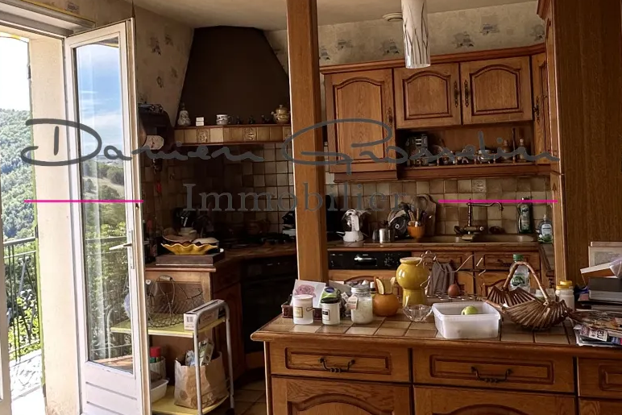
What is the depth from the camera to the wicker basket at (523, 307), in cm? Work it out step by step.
Edges: (486, 300), (569, 315)
Physical size parallel to the image plane: about 28.1 cm
Size in the image = sqrt((569 - 486)^2 + (315 - 300)^2) = 84 px
Focal length: about 670 px
Distance from the camera = focal length * physical size / size in the image = 670 * 28.1 / 84 = 224.1 cm
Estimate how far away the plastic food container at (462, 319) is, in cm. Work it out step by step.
Edges: (434, 319), (500, 319)
Physical size parallel to the image plane: about 21.7 cm
Size in the image = 500 - 434 = 66 px
Distance from the camera = focal length * physical size / size in the image = 670 * 21.7 / 66 = 220.3 cm
